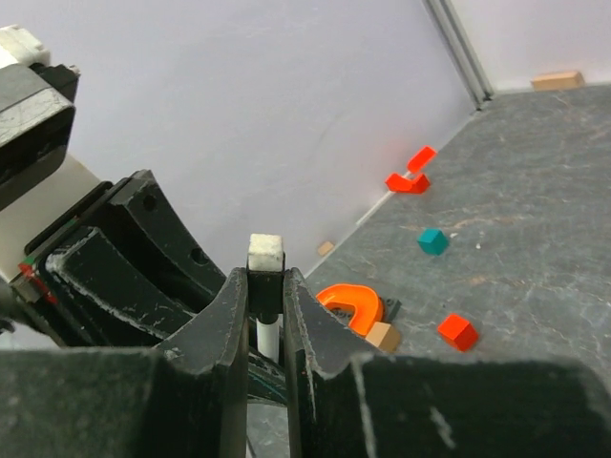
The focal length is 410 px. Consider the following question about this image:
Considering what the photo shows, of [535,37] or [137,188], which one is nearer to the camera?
[137,188]

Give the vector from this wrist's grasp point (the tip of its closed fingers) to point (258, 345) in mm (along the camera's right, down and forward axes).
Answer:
(-6, 32, 23)

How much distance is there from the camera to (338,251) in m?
0.71

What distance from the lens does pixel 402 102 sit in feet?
2.63

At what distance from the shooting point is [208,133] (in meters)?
0.67

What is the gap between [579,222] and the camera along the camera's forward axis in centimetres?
47.3

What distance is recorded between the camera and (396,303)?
0.53 meters

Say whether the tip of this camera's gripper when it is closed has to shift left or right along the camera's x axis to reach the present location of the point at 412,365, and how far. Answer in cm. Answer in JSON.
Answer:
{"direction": "right", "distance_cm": 2.3}

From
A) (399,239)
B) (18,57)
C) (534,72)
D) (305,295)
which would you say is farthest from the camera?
(534,72)

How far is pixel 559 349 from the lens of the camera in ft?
1.26

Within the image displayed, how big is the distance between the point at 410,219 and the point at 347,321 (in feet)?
0.67

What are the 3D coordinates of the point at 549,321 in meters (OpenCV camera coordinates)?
(0.230, 0.087, 0.409)

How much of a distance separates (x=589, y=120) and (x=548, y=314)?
32.3cm

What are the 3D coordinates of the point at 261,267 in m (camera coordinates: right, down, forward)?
(-0.015, 0.013, 0.133)

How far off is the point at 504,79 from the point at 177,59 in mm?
596

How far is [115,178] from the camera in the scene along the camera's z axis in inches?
24.61

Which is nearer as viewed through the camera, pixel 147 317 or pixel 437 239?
pixel 147 317

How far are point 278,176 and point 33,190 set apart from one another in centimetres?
58.7

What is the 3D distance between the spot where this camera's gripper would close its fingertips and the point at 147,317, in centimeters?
5.3

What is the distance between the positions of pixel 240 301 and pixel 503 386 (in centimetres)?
8.1

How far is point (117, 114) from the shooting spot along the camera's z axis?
1.991 ft

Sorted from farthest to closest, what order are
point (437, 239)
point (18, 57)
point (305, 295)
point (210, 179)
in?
point (210, 179), point (437, 239), point (18, 57), point (305, 295)

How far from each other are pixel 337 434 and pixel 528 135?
0.70m

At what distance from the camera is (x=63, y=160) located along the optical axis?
0.526 ft

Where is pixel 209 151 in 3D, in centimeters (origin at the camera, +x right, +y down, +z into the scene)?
(-16.1, -12.9, 67.7)

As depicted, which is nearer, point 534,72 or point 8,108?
point 8,108

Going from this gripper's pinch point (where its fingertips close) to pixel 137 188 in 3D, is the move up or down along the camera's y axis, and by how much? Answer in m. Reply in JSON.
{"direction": "up", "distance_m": 0.035}
